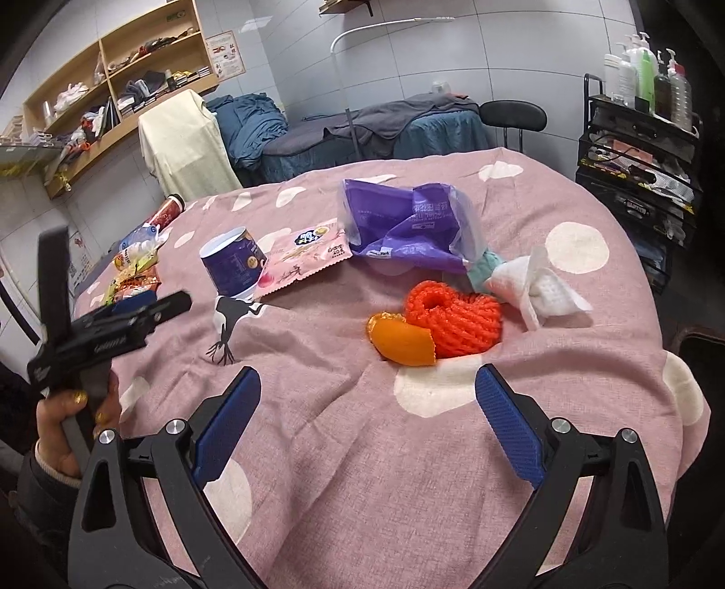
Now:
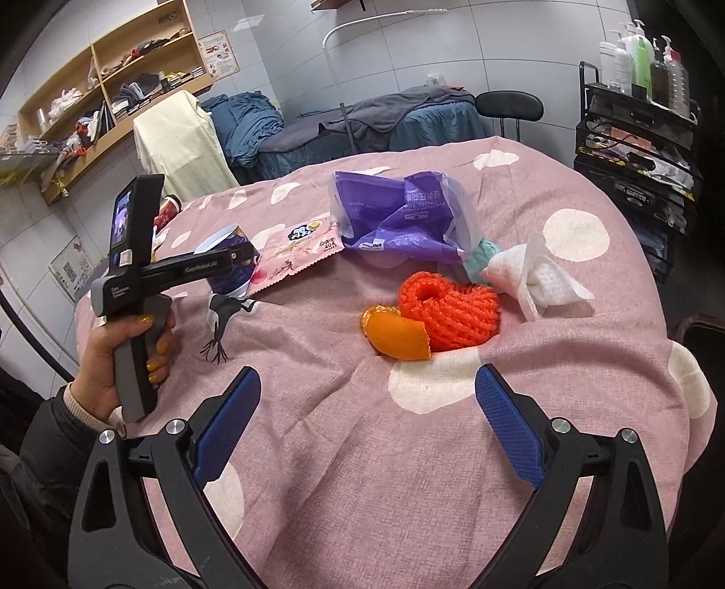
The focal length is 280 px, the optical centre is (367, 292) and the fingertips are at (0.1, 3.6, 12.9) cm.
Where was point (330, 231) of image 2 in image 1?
[338, 237]
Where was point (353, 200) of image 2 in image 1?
[362, 207]
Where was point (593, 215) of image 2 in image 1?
[594, 229]
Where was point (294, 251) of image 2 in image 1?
[302, 256]
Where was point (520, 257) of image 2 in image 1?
[523, 269]
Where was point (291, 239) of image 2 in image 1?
[298, 244]
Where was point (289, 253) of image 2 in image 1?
[297, 258]
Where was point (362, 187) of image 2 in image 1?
[371, 195]
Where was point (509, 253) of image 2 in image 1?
[513, 265]
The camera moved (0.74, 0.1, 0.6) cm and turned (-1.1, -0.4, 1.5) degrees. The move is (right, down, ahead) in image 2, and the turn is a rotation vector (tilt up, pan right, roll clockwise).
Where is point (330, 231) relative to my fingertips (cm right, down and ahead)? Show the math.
Same point in image 1: (338, 237)
Lens distortion: small
Corrected for the turn = (338, 237) rotated by (1.1, 0.4, -1.5) degrees = (338, 232)
Parallax in x = 338 - 330 = 8 px, too small to triangulate
Estimated depth ≈ 25.8 cm
Right of the camera ≈ -3.5 cm
Down from the camera ≈ -5.8 cm
From the fingertips = (right, down, depth) - fingertips = (-3.5, -5.8, 25.8) - (0.1, 3.6, 12.9) = (-3.6, -9.4, 12.9) cm
Between the fingers? no
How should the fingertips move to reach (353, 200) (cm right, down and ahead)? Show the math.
Same point in image 1: (362, 207)
Lens distortion: small
Corrected for the turn = (362, 207) rotated by (1.1, 0.4, -1.5) degrees = (362, 201)
Parallax in x = 362 - 353 = 9 px, too small to triangulate
Estimated depth ≈ 25.3 cm
Right of the camera ≈ -1.3 cm
Down from the camera ≈ -8.7 cm
From the fingertips = (right, down, depth) - fingertips = (-1.3, -8.7, 25.3) - (0.1, 3.6, 12.9) = (-1.4, -12.3, 12.4) cm
Between the fingers? no
